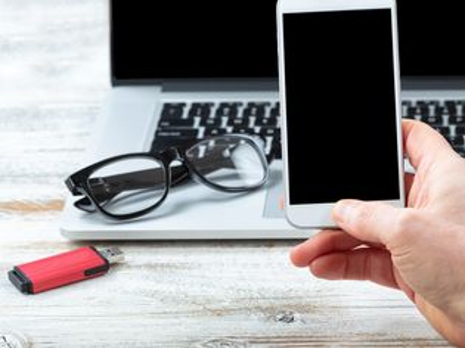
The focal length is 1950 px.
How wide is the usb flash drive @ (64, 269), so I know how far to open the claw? approx. 0.02 m
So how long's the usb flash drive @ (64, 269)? approx. 0.07 m
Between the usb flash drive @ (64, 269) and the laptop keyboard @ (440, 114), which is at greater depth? the laptop keyboard
